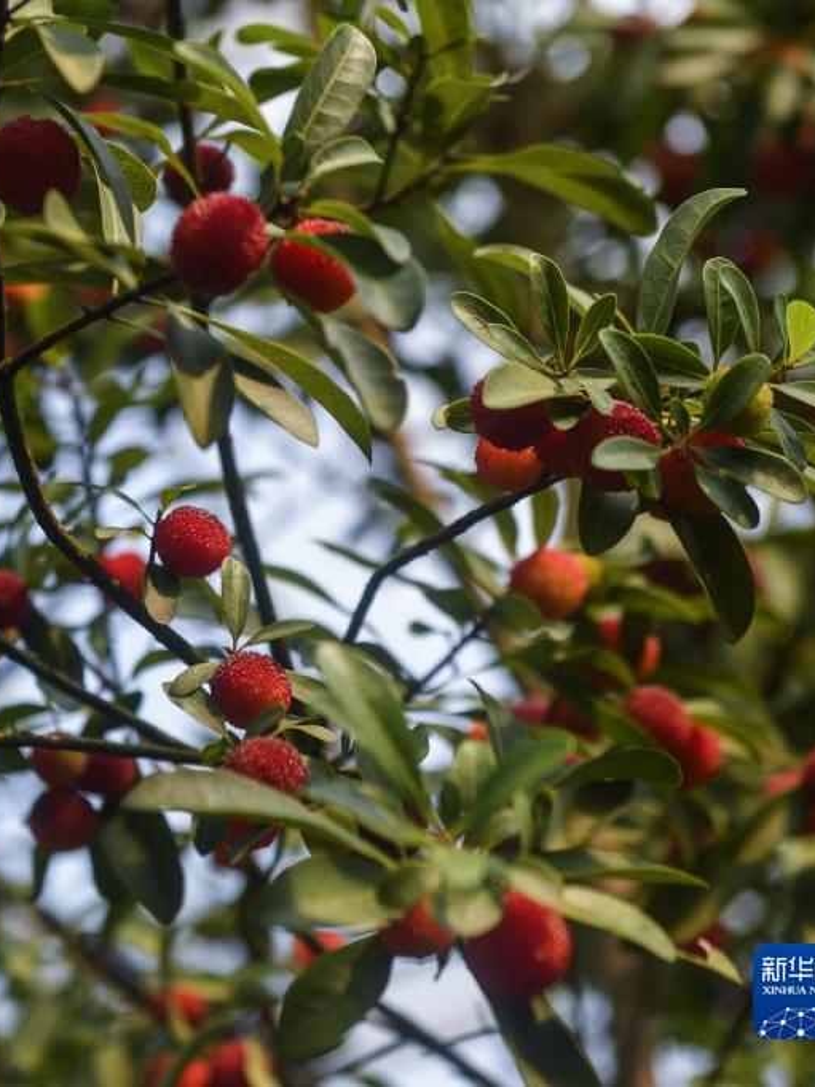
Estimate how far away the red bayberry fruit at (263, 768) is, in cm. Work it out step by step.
Edges: (230, 750), (308, 784)
Real size ≈ 2.0 cm
Apparent size = √((308 - 230)² + (784 - 750)²) = 85 px
Focal length ≈ 3550 px
Depth = focal length · real size / apparent size = 3550 · 2.0 / 85 = 83.5 cm
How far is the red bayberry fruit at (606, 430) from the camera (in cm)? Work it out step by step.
Edges: (635, 407), (583, 482)
Real size ≈ 2.2 cm
Apparent size = √((635 - 583)² + (482 - 407)²) = 91 px
Depth = focal length · real size / apparent size = 3550 · 2.2 / 91 = 85.8 cm
